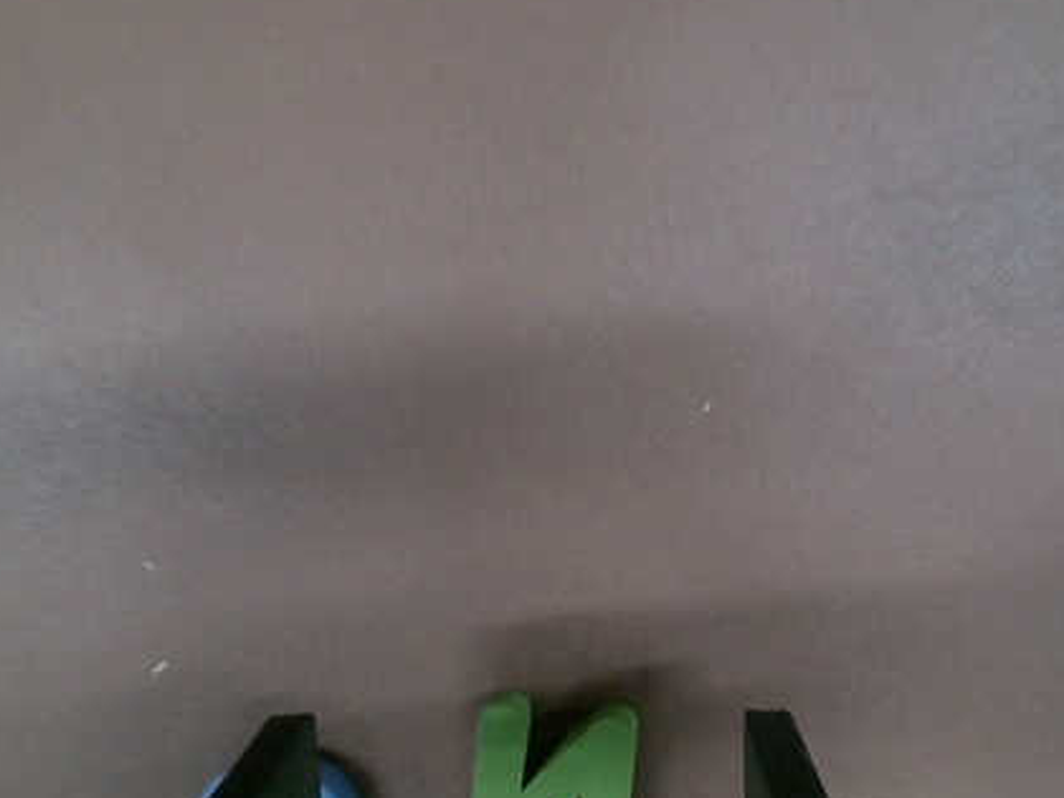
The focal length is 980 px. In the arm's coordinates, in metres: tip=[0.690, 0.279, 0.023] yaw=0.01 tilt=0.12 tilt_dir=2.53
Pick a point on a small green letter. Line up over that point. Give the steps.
Small green letter: at (591, 768)
Spot straight below the gripper: (548, 696)
Offset right in the picture ≈ 0.009 m
Offset up in the picture ≈ -0.010 m
Picture right, in the arm's axes = (cos(yaw), sin(yaw)) = (cos(0.01), sin(0.01)) = (1.000, 0.010)
Picture up, in the arm's axes = (-sin(yaw), cos(yaw)) = (-0.010, 1.000)
Move = offset right × picture right + offset up × picture up = 0.009 × (1.000, 0.010) + (-0.010) × (-0.010, 1.000) = (0.009, -0.010) m
Goal = tip + move = (0.690, 0.279) + (0.009, -0.010) = (0.699, 0.269) m
Length of the move = √(0.009² + (-0.010)²) = 0.013 m
Already lined up (within 0.02 m)? 0.013 < 0.02, so yes
